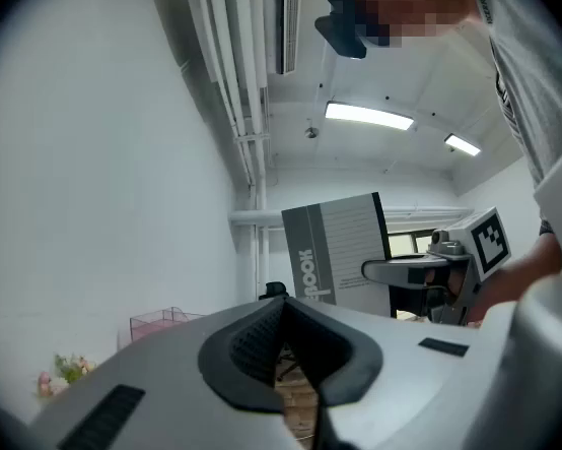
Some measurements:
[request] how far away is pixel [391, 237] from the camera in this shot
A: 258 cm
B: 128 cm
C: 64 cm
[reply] A
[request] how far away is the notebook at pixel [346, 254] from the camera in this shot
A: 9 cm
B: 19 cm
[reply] B
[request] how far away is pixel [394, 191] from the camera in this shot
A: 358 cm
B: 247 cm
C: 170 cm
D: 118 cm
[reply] B
